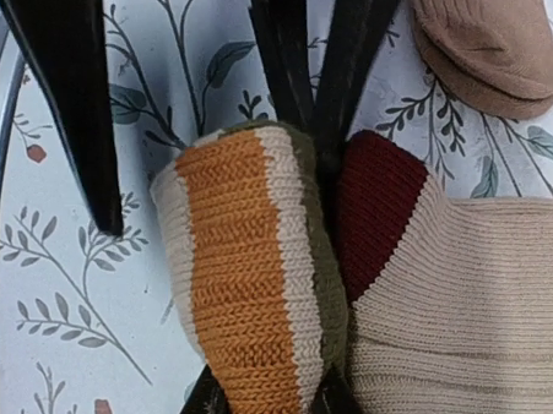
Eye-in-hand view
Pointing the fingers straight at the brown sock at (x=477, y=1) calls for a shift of 9.7 centimetres right and 8.4 centimetres up.
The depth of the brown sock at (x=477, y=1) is 16.6 centimetres.
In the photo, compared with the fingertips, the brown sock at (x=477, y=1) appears higher.
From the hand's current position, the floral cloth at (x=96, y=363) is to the left.
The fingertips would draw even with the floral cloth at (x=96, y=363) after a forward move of 0.8 centimetres.
